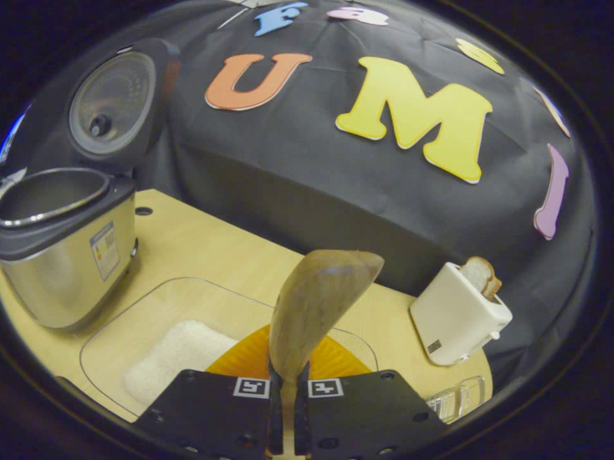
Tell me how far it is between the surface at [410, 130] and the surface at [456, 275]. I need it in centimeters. 35.5 centimeters
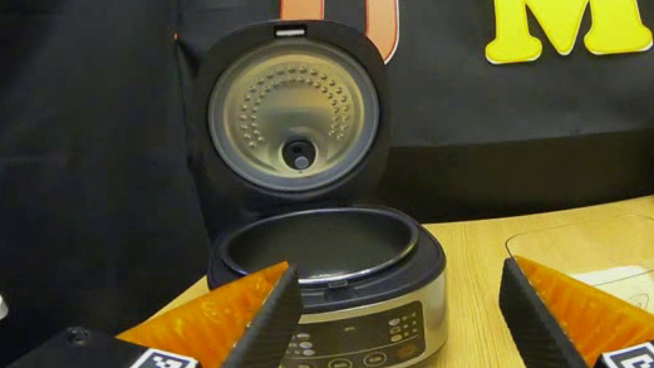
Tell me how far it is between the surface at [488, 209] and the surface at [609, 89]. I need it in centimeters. 36.0 centimeters
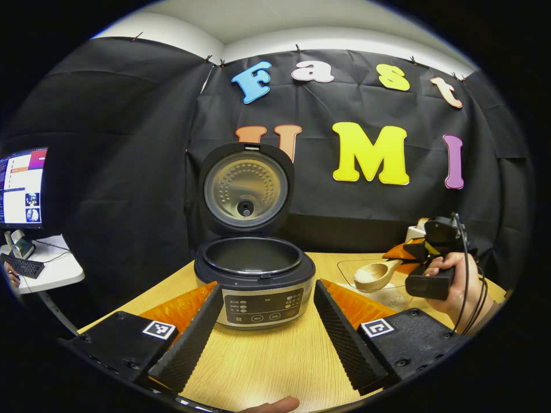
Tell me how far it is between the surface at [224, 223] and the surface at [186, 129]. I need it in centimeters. 76.2 centimeters
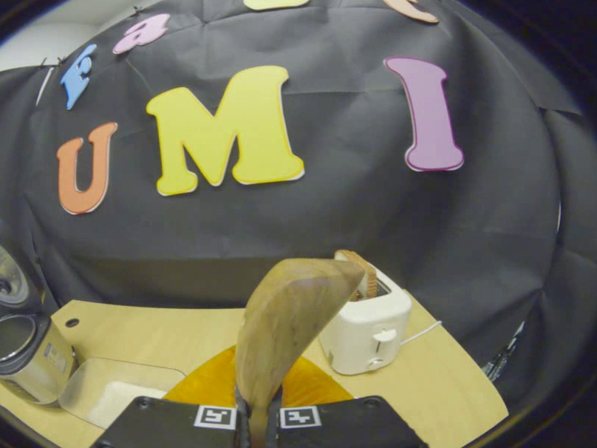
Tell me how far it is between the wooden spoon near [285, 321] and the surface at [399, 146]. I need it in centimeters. 47.9 centimeters
